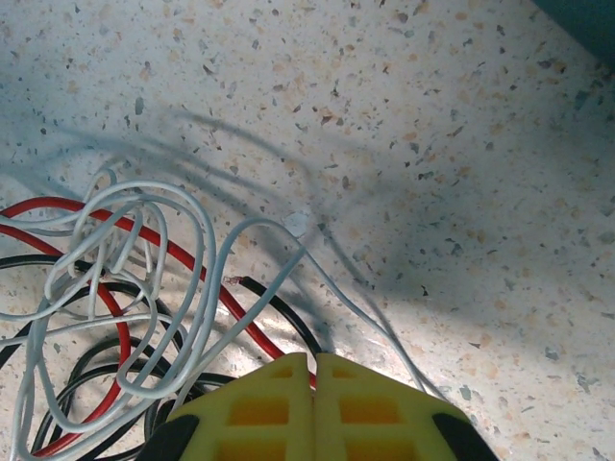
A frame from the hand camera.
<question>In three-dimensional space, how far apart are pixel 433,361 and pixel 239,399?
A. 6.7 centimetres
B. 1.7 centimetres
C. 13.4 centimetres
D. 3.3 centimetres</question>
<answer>A. 6.7 centimetres</answer>
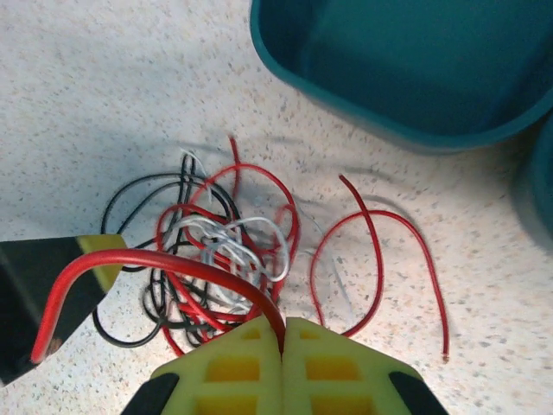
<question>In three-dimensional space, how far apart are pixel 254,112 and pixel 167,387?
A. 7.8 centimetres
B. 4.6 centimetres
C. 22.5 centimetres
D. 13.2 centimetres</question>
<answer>C. 22.5 centimetres</answer>
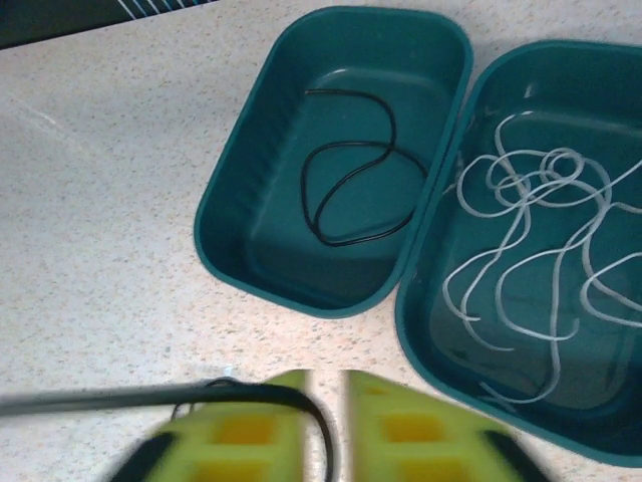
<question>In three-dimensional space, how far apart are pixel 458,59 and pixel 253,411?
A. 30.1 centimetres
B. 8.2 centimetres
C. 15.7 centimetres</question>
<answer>A. 30.1 centimetres</answer>
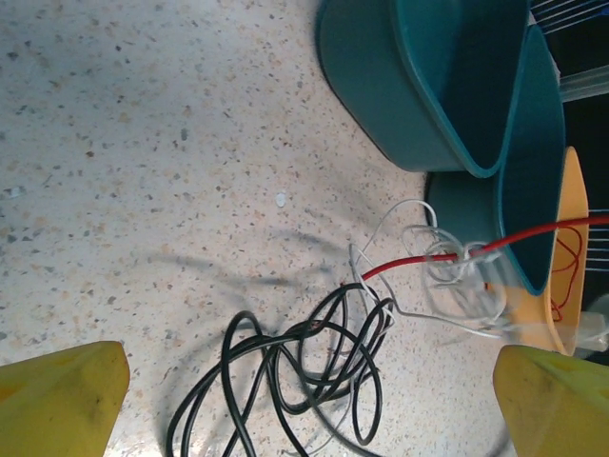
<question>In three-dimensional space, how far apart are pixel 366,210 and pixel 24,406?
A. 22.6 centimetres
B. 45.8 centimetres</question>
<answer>A. 22.6 centimetres</answer>
